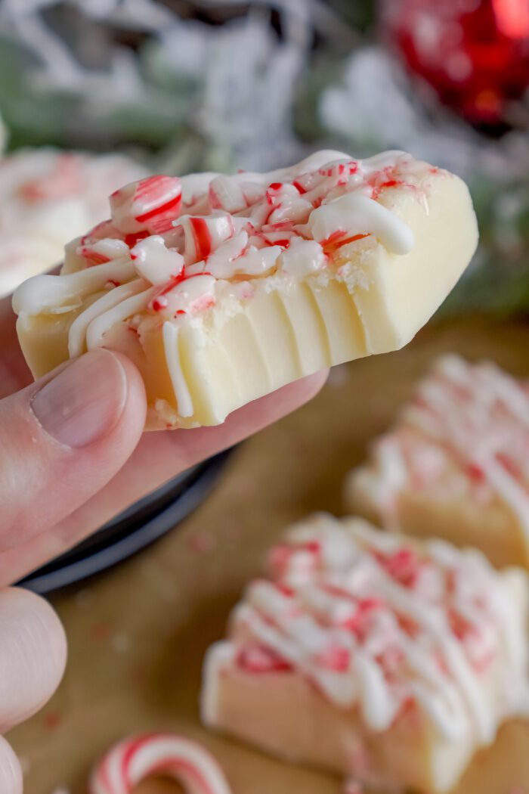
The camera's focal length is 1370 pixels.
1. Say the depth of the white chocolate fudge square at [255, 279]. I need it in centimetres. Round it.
Approximately 15 centimetres
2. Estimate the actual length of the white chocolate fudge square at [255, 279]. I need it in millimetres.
Approximately 53 millimetres
